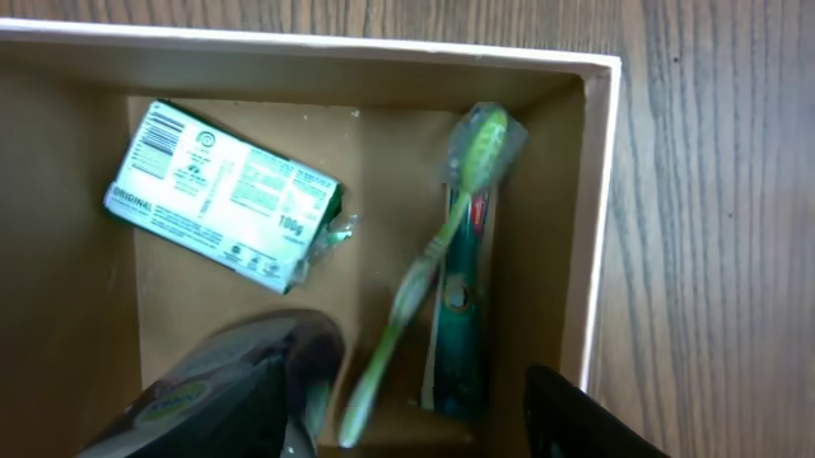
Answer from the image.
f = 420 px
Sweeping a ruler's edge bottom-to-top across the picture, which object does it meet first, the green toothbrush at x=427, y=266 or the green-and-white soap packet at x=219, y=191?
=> the green toothbrush
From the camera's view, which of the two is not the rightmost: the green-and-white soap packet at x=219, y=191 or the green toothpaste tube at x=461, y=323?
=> the green-and-white soap packet
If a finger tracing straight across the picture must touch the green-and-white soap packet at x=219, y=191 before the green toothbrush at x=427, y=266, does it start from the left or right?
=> left
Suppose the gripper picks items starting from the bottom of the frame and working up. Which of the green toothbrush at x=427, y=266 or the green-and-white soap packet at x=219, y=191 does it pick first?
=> the green toothbrush
